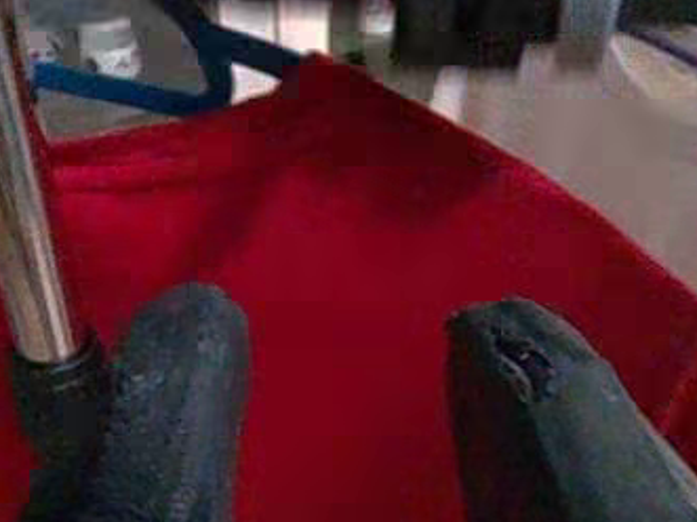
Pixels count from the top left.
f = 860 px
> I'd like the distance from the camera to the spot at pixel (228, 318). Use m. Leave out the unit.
0.087
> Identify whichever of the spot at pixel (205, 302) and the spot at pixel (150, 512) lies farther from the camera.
spot at pixel (205, 302)
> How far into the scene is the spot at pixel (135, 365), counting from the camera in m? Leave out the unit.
0.075
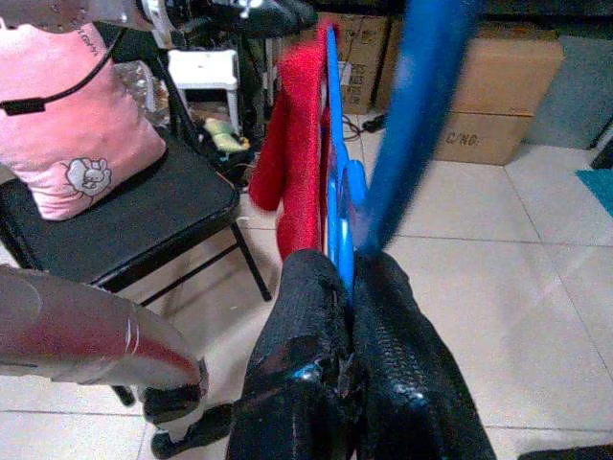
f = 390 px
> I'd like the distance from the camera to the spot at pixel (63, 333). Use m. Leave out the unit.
0.357
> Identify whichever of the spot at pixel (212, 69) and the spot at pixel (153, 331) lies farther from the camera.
spot at pixel (212, 69)
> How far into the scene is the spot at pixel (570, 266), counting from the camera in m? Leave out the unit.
1.107
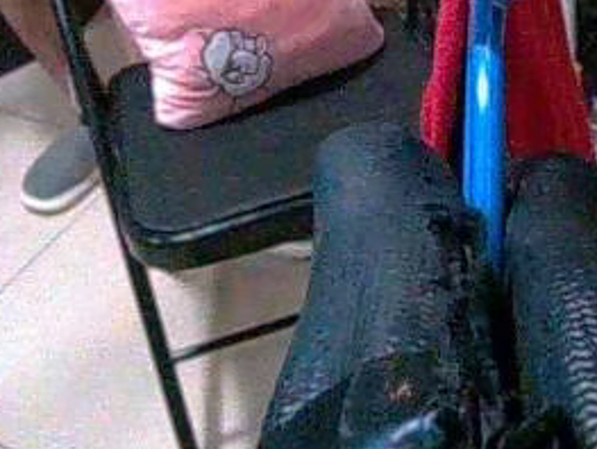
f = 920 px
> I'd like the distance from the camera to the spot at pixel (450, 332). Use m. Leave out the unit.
0.064
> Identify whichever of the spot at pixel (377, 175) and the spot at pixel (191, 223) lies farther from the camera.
spot at pixel (191, 223)
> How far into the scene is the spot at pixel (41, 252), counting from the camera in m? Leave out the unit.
1.455
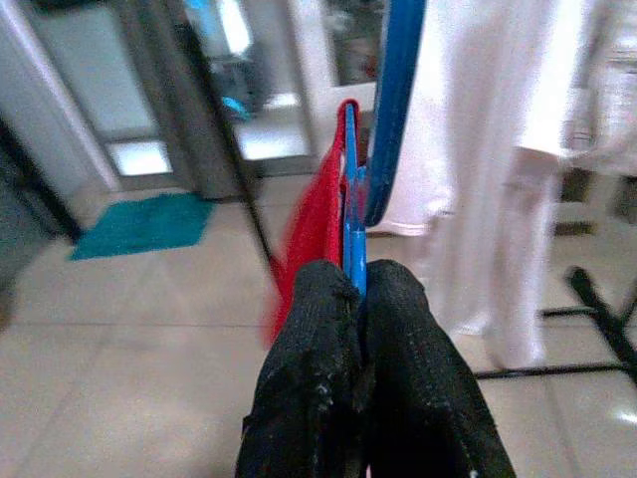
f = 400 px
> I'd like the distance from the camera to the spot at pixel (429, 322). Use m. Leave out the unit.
0.071
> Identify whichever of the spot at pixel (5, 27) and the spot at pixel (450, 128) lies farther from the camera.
spot at pixel (5, 27)
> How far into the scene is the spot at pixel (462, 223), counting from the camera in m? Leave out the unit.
0.506
